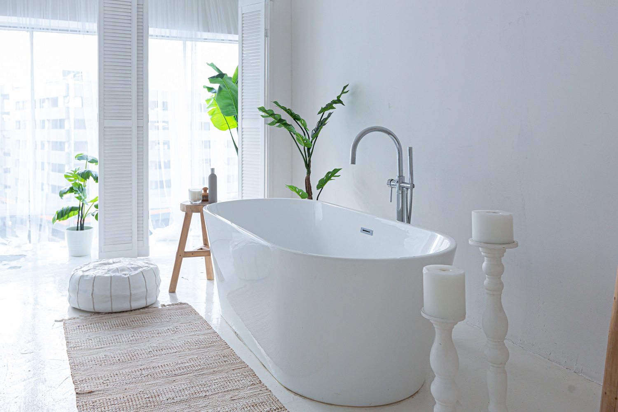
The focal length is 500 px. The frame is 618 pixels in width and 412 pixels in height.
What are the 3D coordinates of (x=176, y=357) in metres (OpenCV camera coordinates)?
(-0.63, 0.72, 2.38)

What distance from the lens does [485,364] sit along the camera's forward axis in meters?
2.32

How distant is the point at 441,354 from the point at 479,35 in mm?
1882

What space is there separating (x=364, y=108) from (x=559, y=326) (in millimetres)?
1931

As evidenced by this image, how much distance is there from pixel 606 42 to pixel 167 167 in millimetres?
3976

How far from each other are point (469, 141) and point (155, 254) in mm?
2969

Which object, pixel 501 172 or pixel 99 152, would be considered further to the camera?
pixel 99 152

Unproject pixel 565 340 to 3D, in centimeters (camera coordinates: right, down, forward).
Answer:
(116, 61, 227)

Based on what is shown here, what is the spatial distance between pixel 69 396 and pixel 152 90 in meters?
3.51

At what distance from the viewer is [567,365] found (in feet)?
7.46

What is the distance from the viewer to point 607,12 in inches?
79.4

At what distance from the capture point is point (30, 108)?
4.37 metres

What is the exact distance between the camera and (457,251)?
2.82 metres

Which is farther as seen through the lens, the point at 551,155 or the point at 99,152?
the point at 99,152

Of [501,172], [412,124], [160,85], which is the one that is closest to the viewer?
[501,172]

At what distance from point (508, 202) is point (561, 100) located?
0.54m

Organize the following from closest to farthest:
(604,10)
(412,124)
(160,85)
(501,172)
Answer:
1. (604,10)
2. (501,172)
3. (412,124)
4. (160,85)

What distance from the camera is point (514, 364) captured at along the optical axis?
232 centimetres

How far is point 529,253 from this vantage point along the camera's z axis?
2.40 meters

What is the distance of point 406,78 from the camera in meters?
3.14

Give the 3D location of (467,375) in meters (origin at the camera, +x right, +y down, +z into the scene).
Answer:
(0.70, 0.75, 2.21)

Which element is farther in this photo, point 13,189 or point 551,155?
point 13,189

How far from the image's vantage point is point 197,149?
5102 mm
